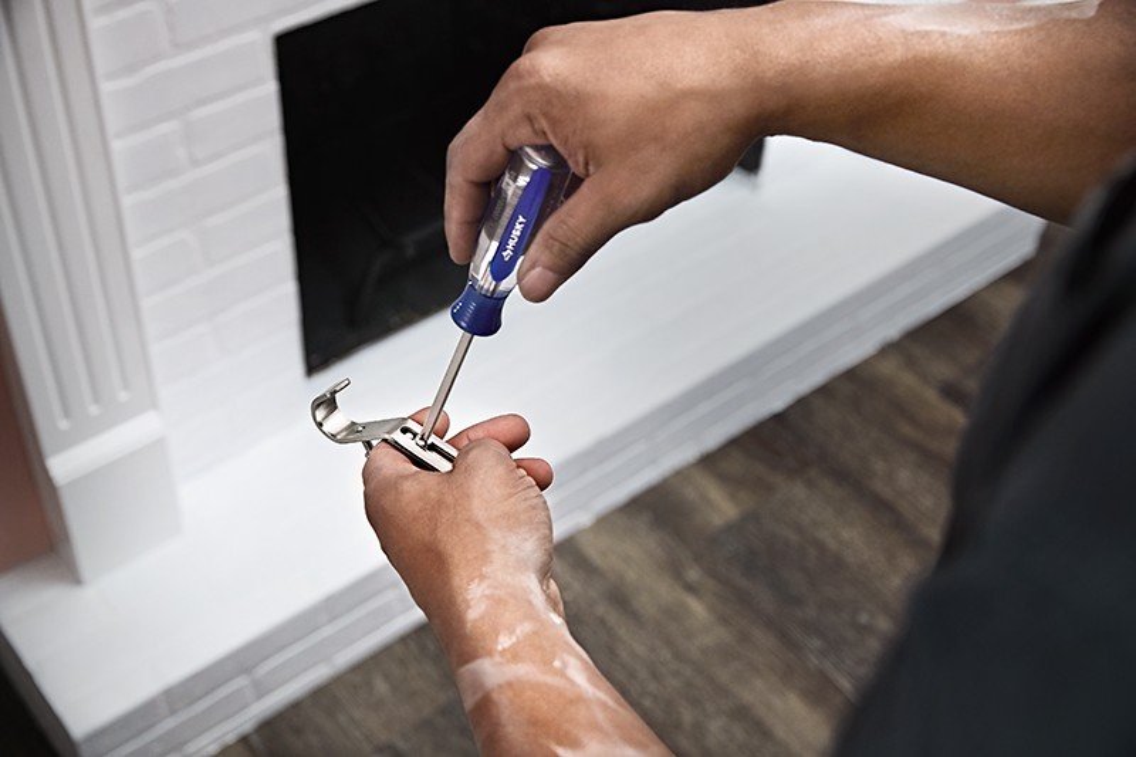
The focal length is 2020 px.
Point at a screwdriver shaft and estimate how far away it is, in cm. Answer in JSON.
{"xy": [445, 387], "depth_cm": 105.1}
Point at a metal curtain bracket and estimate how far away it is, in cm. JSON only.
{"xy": [379, 432], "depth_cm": 107.0}
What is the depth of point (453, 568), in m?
0.918
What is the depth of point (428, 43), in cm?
154.5
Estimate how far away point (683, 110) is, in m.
1.001
